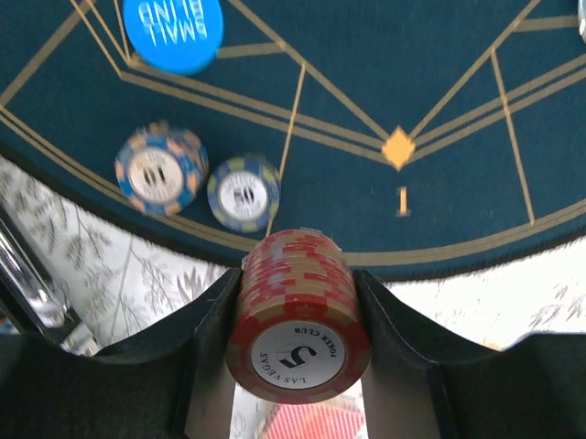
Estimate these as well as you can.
- far object point (344, 314) vs point (527, 215): Point (527, 215).
- point (81, 270) z distance from camera: 26.8 cm.
- viewer distance to point (73, 39): 21.2 cm.
- point (73, 39) → point (145, 310) length: 17.3 cm.
- more distant of point (145, 310) / point (568, 105): Point (145, 310).
- point (291, 219) ↔ point (527, 215) distance: 14.8 cm.
